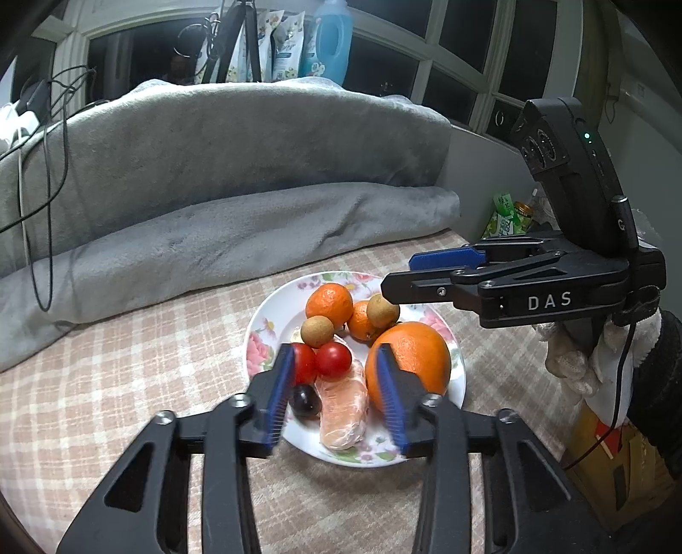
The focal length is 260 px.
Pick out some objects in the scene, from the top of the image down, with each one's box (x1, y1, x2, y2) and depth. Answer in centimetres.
gray blanket: [0, 83, 459, 371]; 22.0 cm
white floral plate: [243, 271, 465, 468]; 21.1 cm
large orange: [305, 283, 353, 329]; 21.0 cm
small brown longan: [301, 315, 335, 349]; 18.6 cm
large orange: [366, 322, 451, 410]; 16.3 cm
peeled citrus segment: [291, 328, 369, 450]; 16.0 cm
red cherry tomato: [316, 342, 353, 378]; 17.1 cm
red cherry tomato: [292, 343, 318, 386]; 17.3 cm
black grape: [290, 384, 322, 418]; 15.4 cm

